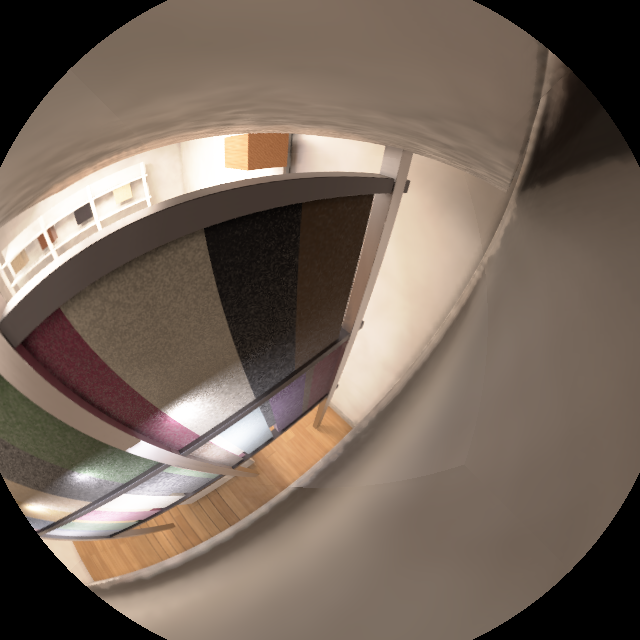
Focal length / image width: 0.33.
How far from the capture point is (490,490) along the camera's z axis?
1.5 cm

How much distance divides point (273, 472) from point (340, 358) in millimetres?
1582

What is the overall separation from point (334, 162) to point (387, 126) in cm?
93.8

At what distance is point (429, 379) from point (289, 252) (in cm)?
30.7

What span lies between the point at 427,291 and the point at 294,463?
1.937 metres

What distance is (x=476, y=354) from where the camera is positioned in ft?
0.227

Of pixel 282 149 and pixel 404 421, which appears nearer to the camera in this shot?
pixel 404 421

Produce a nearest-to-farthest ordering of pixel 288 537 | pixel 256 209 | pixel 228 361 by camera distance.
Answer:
pixel 288 537 → pixel 256 209 → pixel 228 361

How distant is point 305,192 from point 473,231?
25.25 inches

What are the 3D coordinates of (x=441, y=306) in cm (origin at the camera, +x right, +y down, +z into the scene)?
(52.2, -5.8, 81.6)

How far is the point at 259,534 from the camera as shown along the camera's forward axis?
0.357ft

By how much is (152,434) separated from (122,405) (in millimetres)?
152

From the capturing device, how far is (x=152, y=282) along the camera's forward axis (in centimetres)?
20.8

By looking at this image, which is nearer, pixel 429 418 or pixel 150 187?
pixel 429 418

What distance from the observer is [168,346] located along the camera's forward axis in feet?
0.916

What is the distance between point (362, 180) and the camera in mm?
346

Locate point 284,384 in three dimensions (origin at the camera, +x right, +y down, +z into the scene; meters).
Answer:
(-0.116, 0.211, 0.671)

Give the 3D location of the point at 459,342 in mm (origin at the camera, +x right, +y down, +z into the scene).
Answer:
(97, 16, 127)

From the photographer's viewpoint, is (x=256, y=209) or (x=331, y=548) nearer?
(x=331, y=548)

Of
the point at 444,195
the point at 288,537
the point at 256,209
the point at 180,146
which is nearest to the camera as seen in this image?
the point at 288,537

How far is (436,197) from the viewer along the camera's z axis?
60.8 cm

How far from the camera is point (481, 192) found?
475 millimetres

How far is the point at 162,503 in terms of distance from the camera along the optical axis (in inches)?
22.60
